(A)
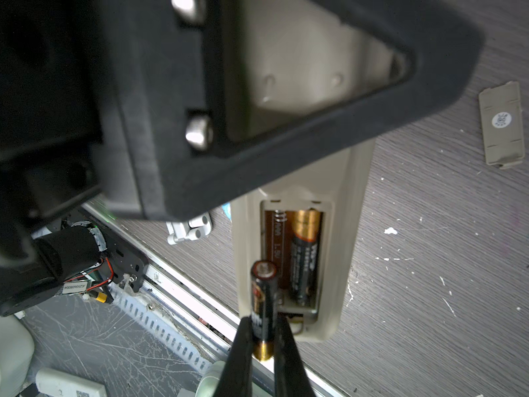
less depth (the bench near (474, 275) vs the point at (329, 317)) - The point at (329, 317).
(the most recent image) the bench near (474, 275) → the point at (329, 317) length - 20 centimeters.
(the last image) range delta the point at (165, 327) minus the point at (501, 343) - 13 centimeters.
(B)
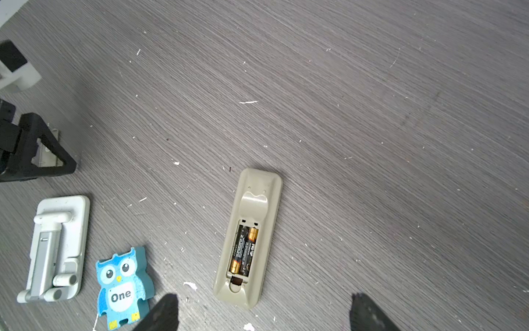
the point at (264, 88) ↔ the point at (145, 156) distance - 18 centimeters.
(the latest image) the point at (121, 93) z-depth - 35 centimeters.
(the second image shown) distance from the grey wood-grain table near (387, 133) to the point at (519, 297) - 19 centimeters.
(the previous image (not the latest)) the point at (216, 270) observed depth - 30 centimeters.
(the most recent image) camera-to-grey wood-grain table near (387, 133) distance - 29 centimeters.
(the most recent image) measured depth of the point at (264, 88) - 32 centimeters.
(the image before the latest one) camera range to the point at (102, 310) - 38 centimeters.
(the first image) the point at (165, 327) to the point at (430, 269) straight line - 36 centimeters.
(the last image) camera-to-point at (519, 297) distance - 23 centimeters.
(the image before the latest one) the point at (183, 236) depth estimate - 27 centimeters.
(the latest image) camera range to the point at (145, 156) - 32 centimeters.
